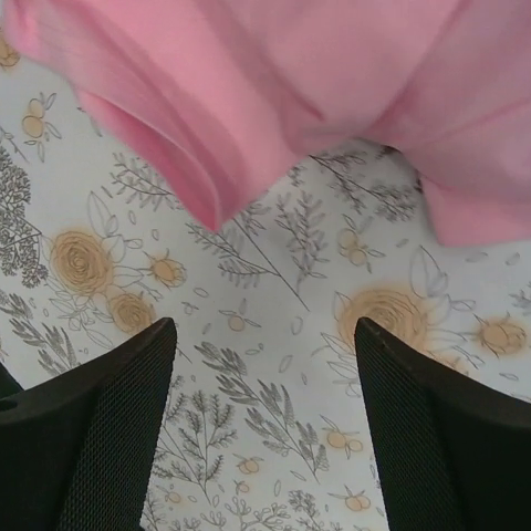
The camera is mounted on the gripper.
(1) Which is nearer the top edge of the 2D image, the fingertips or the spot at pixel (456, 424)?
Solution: The fingertips
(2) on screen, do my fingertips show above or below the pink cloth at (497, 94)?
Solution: Below
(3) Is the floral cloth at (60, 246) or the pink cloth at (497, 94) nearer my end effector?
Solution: The pink cloth
